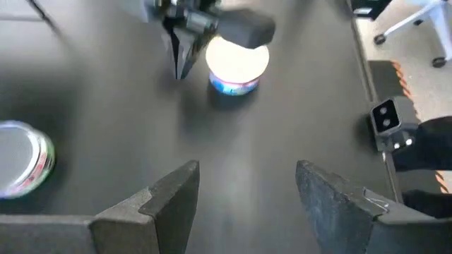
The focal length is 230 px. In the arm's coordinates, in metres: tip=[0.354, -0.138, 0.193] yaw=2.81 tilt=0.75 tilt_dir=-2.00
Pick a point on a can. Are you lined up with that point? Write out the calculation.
Can: at (20, 159)
Spot straight below the gripper: (222, 203)
Offset right in the image ~ -0.236 m
Offset up in the image ~ 0.044 m
Image right, in the arm's axes = (cos(yaw), sin(yaw)) = (cos(2.81), sin(2.81)) = (-0.946, 0.326)
Image up, in the arm's axes = (-sin(yaw), cos(yaw)) = (-0.326, -0.946)
Move = offset right * image right + offset up * image up = -0.236 * (-0.946, 0.326) + 0.044 * (-0.326, -0.946) = (0.209, -0.119) m
Goal = tip + move = (0.354, -0.138) + (0.209, -0.119) = (0.563, -0.257) m
Length of the move = sqrt(0.209**2 + (-0.119)**2) = 0.241 m
Lined up (within 0.02 m)? 0.241 >= 0.02, so no
